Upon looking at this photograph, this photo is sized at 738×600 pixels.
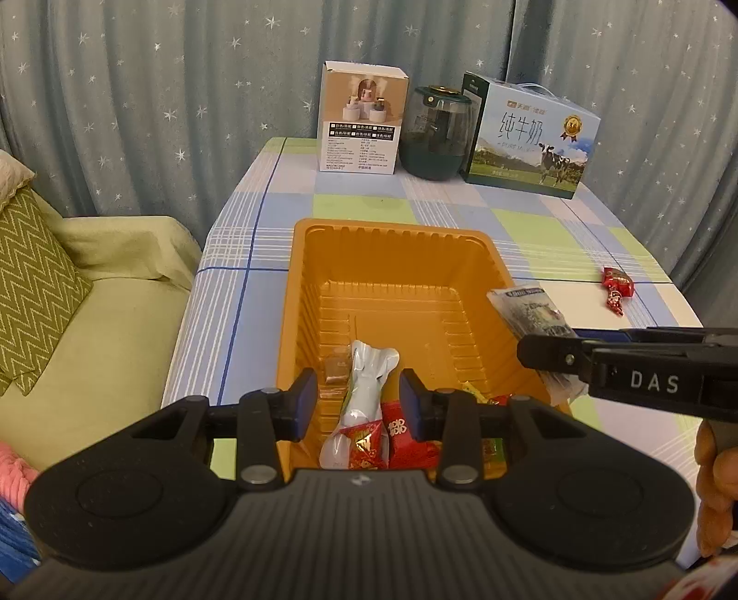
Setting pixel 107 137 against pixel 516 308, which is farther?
pixel 107 137

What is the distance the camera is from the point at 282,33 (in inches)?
22.15

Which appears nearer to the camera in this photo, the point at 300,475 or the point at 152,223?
the point at 300,475

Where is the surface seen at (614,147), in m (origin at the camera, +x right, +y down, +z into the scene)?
(0.739, -0.421, 0.734)

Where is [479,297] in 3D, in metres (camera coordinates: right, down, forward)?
(0.126, 0.005, 0.350)

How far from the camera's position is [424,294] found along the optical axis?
15.00 inches

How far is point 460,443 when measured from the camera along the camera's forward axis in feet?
0.23

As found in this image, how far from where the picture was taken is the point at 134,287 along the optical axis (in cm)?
76.1

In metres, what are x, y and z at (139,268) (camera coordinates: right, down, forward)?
(-0.580, -0.061, 0.773)

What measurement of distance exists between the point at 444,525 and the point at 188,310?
1.151ft

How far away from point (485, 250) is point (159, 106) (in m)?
0.77

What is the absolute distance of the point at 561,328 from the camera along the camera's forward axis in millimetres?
184

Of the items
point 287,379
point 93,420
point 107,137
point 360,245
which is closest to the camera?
point 287,379

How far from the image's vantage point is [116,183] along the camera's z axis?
2.527 ft

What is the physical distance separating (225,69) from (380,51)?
348 mm

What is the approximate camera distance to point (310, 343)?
281 mm

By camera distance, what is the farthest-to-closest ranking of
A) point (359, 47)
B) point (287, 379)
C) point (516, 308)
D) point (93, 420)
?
point (359, 47)
point (93, 420)
point (287, 379)
point (516, 308)

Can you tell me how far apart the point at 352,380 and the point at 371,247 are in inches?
5.88

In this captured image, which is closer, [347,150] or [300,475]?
[300,475]

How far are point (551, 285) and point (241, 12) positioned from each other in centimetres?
78.2

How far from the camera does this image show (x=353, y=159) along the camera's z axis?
563 millimetres

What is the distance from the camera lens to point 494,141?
21.73 inches

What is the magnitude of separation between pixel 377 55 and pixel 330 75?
26.7 cm
